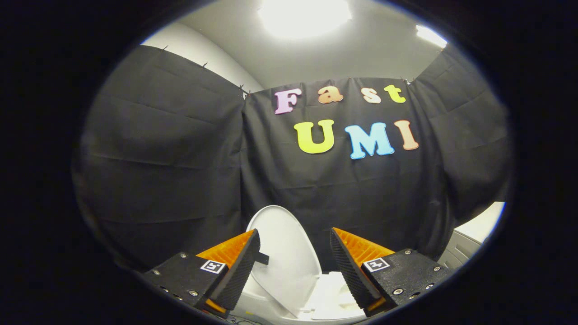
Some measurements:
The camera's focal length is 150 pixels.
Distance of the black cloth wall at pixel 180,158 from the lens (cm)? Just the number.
69.2
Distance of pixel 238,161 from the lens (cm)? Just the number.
114.5
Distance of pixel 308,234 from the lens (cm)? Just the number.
98.4
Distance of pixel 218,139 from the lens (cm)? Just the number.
99.4
